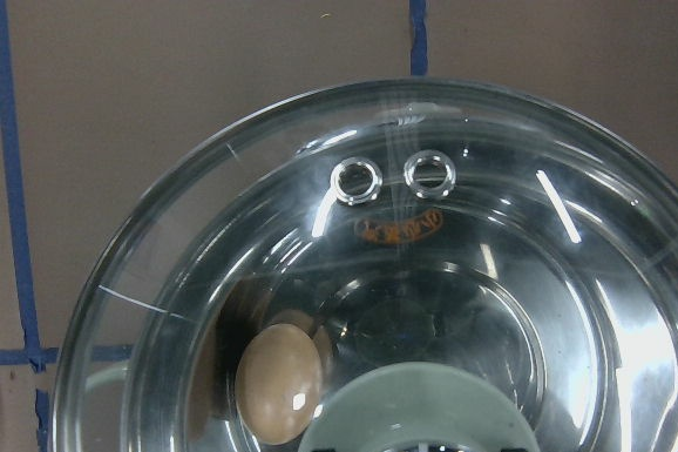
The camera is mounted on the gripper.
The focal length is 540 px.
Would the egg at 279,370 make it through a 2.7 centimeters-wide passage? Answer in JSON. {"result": false}
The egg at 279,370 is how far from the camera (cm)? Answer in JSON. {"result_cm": 25.6}
